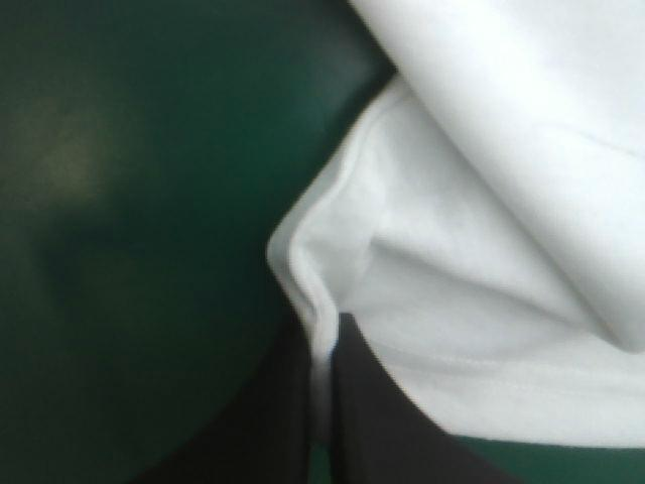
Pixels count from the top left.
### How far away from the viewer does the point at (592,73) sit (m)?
I'd say 0.100 meters.

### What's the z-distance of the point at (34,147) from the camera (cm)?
Depth: 9.4 centimeters.

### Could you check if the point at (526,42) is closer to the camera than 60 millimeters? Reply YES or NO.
NO

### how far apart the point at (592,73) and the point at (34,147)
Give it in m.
I'd say 0.108 meters.

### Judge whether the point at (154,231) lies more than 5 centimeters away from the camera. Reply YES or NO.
YES

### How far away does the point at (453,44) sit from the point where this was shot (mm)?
The depth is 91 millimeters.

